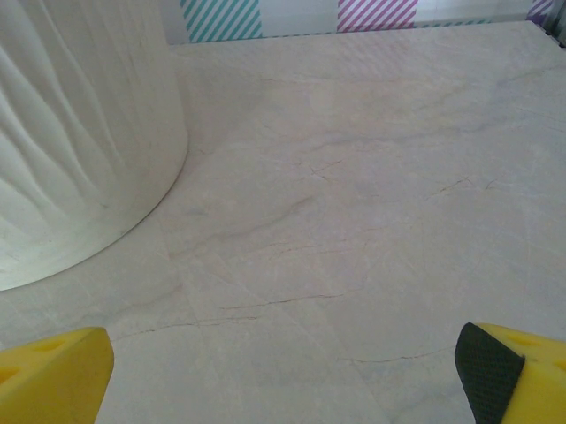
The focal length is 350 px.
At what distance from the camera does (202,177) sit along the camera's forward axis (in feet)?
0.799

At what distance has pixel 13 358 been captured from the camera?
7.2cm

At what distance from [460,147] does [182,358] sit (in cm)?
22.4

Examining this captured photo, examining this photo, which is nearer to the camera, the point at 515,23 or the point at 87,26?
the point at 87,26

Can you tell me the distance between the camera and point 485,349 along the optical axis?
81 millimetres

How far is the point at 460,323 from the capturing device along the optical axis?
0.540 ft

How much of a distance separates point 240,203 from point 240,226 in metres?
0.019

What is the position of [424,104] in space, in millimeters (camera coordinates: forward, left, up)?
(281, -118, 88)

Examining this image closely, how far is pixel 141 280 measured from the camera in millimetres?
193

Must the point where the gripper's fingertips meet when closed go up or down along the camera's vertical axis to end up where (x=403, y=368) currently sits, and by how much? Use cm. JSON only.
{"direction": "down", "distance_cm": 3.4}

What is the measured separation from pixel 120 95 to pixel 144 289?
10.2 cm

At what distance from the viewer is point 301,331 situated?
0.551 feet

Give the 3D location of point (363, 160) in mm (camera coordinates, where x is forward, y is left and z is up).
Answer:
(243, -59, 37)

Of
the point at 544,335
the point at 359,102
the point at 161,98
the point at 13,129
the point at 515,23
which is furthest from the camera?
the point at 515,23

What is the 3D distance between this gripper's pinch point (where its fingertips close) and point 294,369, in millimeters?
73

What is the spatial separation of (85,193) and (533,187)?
260 millimetres

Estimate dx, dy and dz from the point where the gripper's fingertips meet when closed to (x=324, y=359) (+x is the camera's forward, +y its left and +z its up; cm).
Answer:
(6.6, -1.9, -3.2)

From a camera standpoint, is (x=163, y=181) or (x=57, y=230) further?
(x=163, y=181)

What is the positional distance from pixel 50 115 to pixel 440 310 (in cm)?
19.7

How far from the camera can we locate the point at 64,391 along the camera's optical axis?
0.074 m

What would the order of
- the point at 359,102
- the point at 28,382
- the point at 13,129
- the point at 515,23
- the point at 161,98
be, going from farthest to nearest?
the point at 515,23 → the point at 359,102 → the point at 161,98 → the point at 13,129 → the point at 28,382

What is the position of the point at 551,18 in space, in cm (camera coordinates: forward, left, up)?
(38.8, -30.6, 21.9)

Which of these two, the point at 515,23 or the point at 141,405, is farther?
the point at 515,23

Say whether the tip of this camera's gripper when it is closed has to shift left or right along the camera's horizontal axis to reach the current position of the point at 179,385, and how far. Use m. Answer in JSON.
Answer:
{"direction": "left", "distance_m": 0.047}

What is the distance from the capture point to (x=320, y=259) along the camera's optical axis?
193 mm

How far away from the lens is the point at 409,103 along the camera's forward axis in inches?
11.16

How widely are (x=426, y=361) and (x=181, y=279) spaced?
129mm
